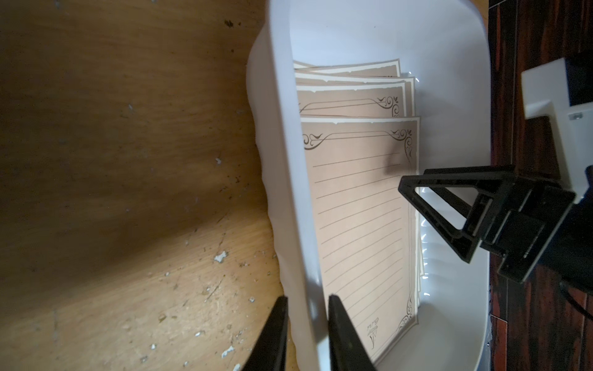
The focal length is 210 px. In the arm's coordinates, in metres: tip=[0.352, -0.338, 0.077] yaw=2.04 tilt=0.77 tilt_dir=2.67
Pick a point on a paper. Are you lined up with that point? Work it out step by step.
Paper: pixel (359, 209)
Where the gripper would land if it went straight down: (303, 305)
Gap right in the image ≈ 0.101 m
Gap up in the image ≈ 0.027 m
Image right, in the arm's axes = (cos(yaw), sin(yaw)) = (cos(2.04), sin(2.04)) = (-0.452, 0.892)
Image up, in the arm's axes = (-sin(yaw), cos(yaw)) = (-0.892, -0.452)
Move = gap right · image right + gap up · image up = 0.101 · (-0.452, 0.892) + 0.027 · (-0.892, -0.452) = (-0.070, 0.078) m
Goal = tip + move = (0.352, -0.338) + (-0.070, 0.078) = (0.282, -0.260) m
Length of the move = √((-0.070)² + 0.078²) = 0.105 m
Lined up (within 0.02 m)? 0.105 ≥ 0.02, so no
